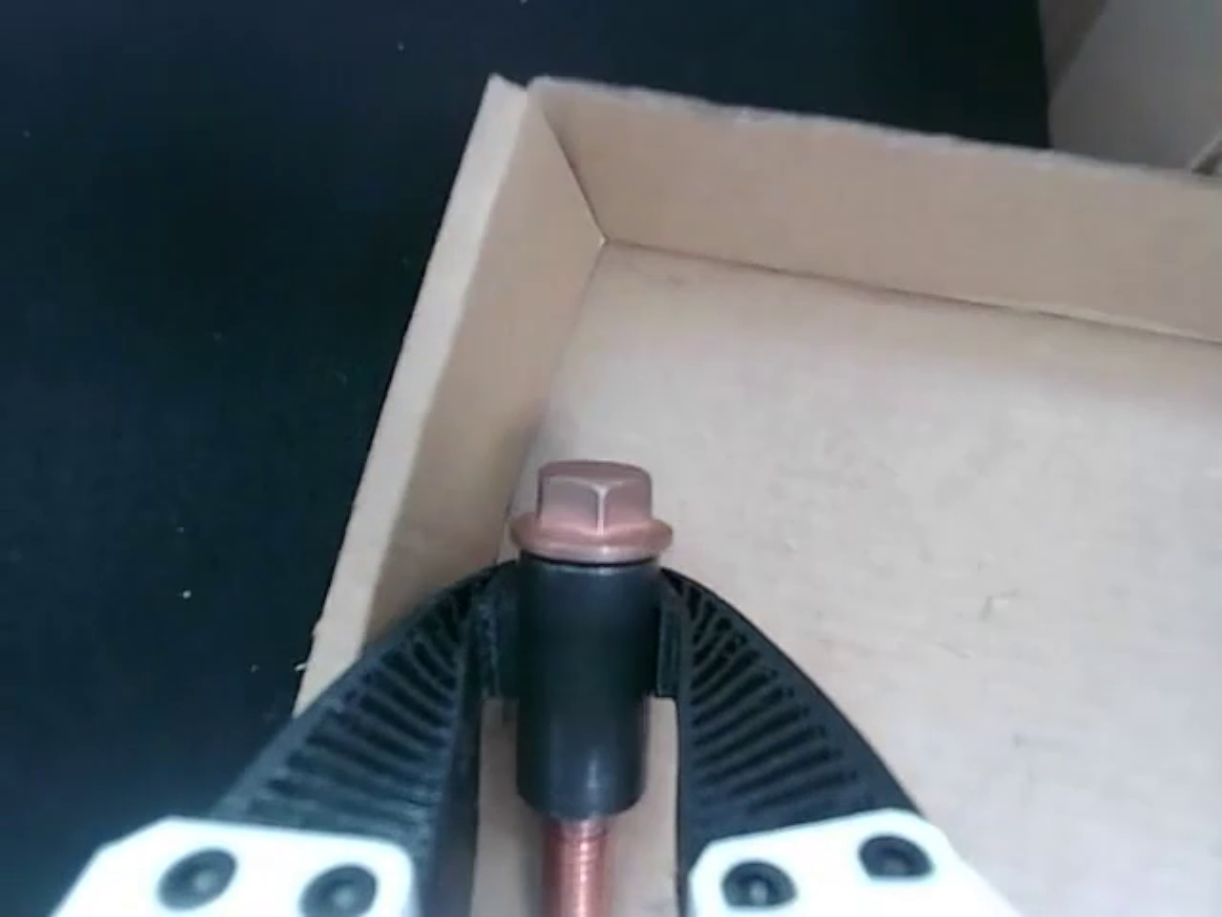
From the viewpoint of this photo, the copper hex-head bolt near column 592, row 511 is 11.4 cm away.
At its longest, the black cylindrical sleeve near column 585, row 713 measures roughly 3.4 cm.
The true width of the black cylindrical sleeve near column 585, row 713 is 1.8 cm.
